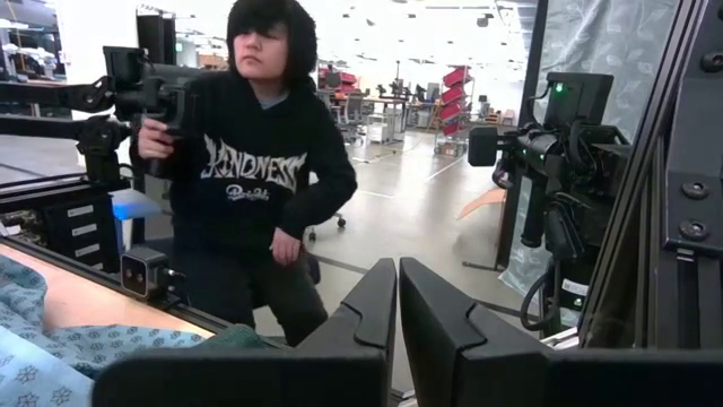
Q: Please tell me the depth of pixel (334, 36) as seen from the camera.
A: 377.7 centimeters
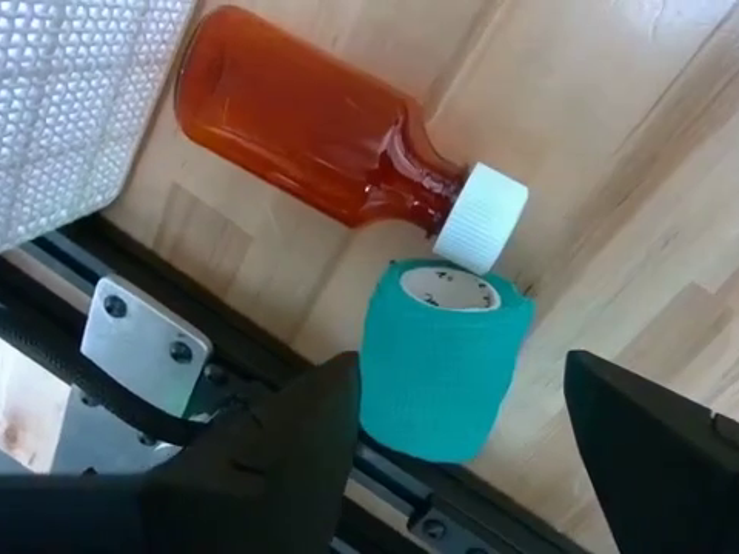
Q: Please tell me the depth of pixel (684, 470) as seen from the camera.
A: 6.2 centimeters
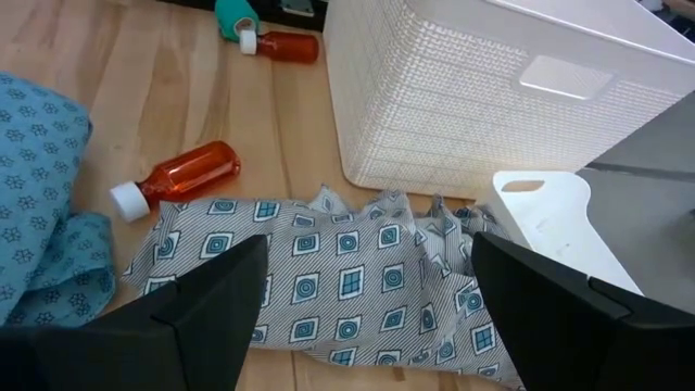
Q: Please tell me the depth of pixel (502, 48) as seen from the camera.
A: 25.2 centimeters
